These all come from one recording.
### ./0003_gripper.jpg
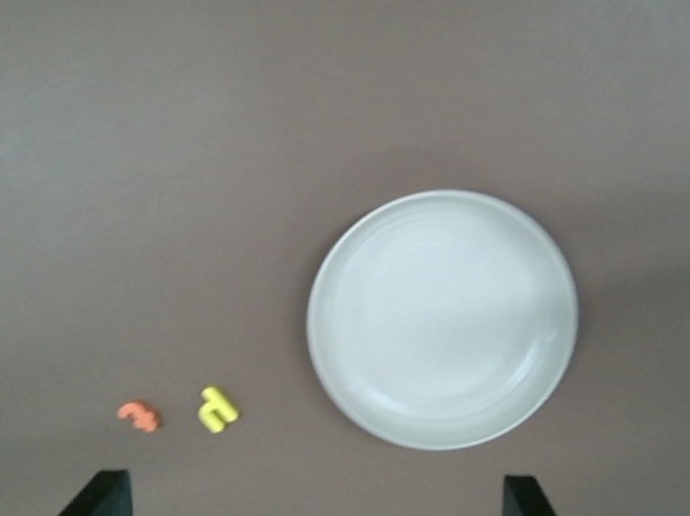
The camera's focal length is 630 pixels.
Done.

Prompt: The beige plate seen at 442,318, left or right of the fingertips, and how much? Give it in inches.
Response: 2.9 in right

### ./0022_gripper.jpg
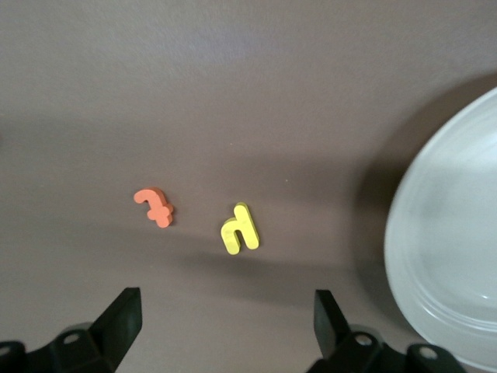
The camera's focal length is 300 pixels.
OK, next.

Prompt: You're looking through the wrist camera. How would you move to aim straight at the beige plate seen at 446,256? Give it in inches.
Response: 5.7 in right and 0.3 in up

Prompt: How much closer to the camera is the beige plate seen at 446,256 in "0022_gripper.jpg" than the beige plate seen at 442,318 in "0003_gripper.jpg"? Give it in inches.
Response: 11.2 in

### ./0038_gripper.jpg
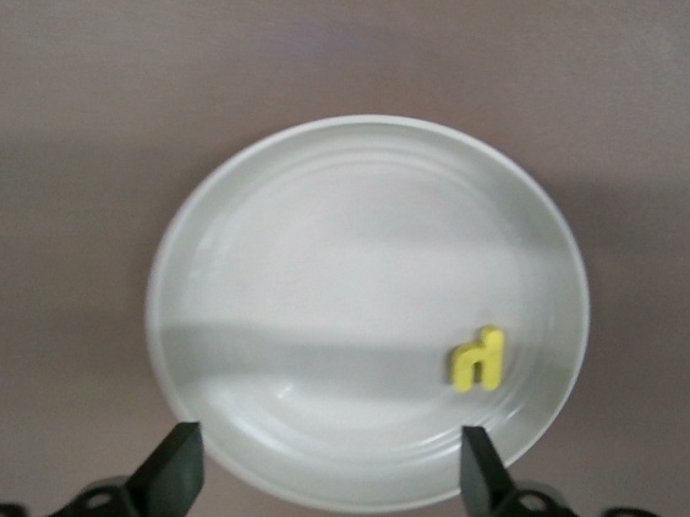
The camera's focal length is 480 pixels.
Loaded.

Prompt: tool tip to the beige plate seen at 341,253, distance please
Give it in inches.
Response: 3.5 in

